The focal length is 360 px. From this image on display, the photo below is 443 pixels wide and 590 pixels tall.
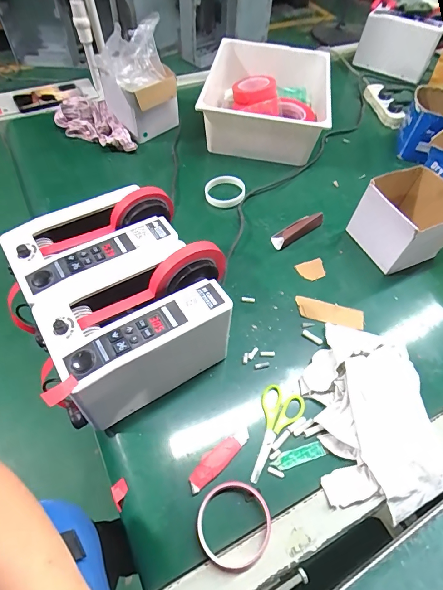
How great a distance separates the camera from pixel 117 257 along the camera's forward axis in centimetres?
46.2

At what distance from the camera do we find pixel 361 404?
0.47 meters

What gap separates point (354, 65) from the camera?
1151 mm

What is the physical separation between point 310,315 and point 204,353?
21.5 centimetres

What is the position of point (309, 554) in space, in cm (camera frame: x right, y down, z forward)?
(10.1, 29.9, 40.9)

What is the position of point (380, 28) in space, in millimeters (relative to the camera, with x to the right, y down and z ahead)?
(476, -797, 1063)

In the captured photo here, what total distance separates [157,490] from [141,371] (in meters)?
0.16

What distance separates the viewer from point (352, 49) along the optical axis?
47.93 inches

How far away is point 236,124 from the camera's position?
780 mm

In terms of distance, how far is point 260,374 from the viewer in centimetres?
53.6

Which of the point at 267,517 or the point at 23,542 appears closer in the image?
the point at 23,542

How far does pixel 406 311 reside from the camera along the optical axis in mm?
624

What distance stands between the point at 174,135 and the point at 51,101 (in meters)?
0.32

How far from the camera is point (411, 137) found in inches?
32.89

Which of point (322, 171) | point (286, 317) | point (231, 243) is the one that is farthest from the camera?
point (322, 171)

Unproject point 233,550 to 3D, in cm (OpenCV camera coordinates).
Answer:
(1.3, 29.2, 40.6)

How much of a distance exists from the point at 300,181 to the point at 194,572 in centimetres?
72.5

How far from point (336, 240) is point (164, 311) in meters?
0.43

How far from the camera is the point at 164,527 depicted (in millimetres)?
418

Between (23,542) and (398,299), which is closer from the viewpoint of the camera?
(23,542)

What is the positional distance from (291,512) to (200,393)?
0.616 feet

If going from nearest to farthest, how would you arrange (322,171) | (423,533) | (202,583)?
(202,583), (423,533), (322,171)

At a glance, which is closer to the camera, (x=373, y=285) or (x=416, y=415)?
(x=416, y=415)
